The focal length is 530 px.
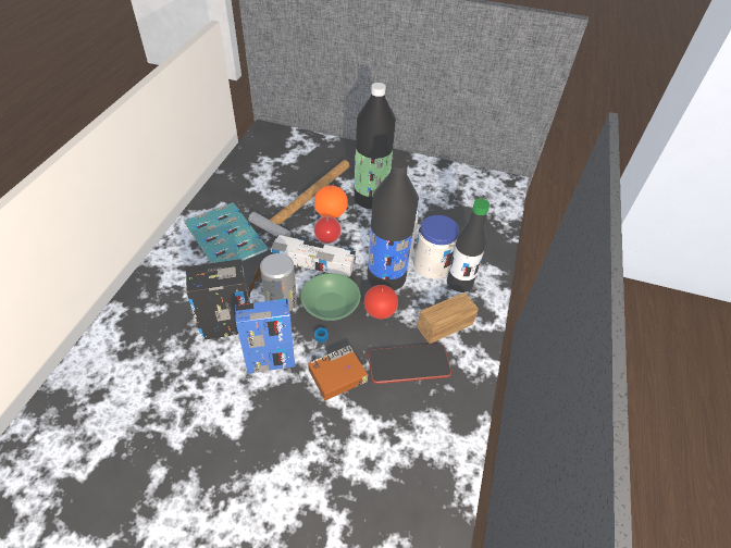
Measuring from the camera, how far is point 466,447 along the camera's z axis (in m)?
0.929

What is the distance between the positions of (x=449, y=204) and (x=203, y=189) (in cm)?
63.4

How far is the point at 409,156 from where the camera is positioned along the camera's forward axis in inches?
58.67

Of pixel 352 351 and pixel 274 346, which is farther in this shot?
pixel 352 351

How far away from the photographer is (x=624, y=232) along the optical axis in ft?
6.469

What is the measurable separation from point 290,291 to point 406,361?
269 millimetres

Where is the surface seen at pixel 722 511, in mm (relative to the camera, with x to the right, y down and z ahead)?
(1030, 686, 1534)

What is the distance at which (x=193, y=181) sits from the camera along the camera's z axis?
147.0cm

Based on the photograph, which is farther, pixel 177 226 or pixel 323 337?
pixel 177 226

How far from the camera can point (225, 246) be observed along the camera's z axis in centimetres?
121.2

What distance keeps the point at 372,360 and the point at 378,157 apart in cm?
47.7

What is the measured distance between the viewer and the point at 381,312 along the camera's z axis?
3.497 ft

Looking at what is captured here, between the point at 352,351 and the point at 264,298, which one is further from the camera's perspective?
the point at 264,298

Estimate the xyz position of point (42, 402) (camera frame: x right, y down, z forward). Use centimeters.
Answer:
(-58.3, 23.3, 94.6)

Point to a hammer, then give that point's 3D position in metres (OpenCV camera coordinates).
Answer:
[296, 203], at (-0.171, -0.173, 1.299)

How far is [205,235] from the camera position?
4.044 ft

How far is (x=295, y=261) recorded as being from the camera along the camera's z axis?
1184mm

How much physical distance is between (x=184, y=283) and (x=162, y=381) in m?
0.242

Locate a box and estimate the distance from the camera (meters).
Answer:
[316, 256], 1.164 meters

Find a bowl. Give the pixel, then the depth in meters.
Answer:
(330, 296), 1.135 meters

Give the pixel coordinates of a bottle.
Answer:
(469,249)
